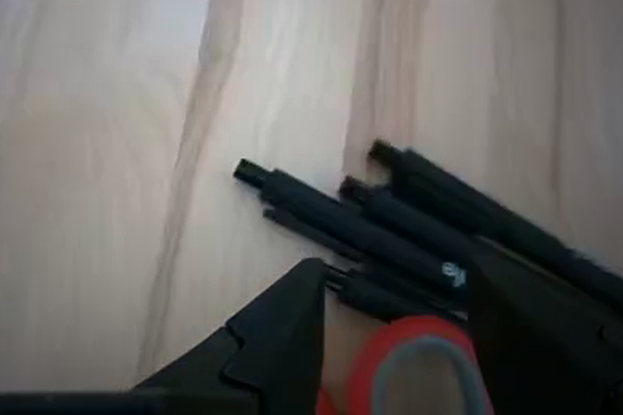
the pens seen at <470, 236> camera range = 15.1 cm.
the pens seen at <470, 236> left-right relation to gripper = Right.
